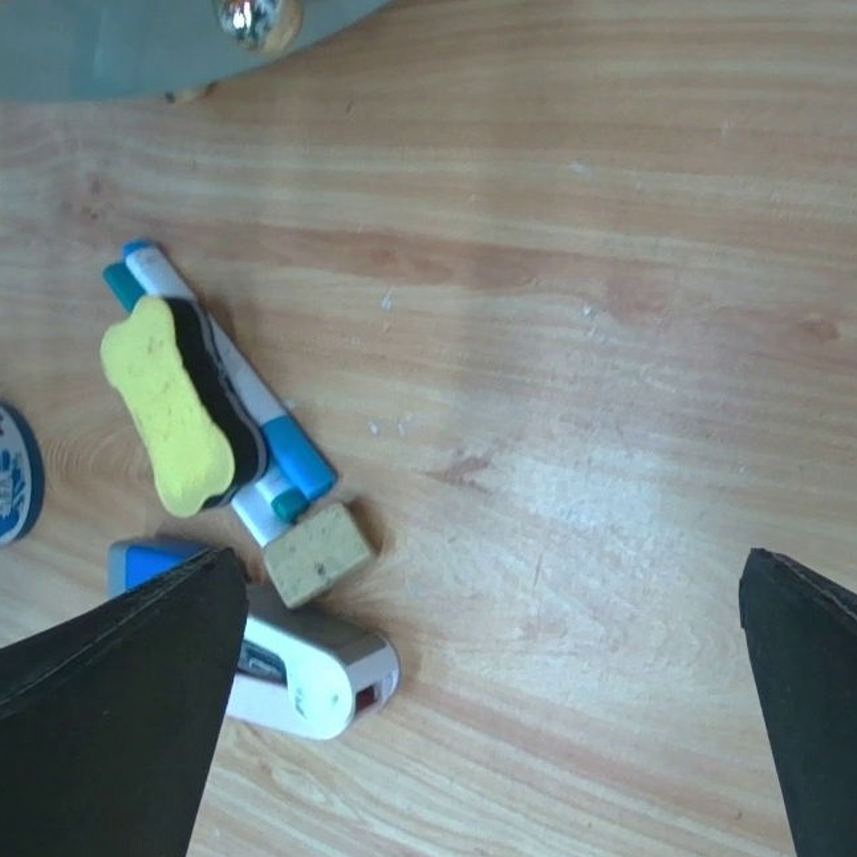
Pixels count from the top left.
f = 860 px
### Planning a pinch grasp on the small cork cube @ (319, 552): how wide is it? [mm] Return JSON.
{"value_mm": 23}

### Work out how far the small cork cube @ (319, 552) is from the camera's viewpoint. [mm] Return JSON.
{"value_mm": 275}

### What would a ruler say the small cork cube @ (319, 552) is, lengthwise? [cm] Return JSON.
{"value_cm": 3.3}

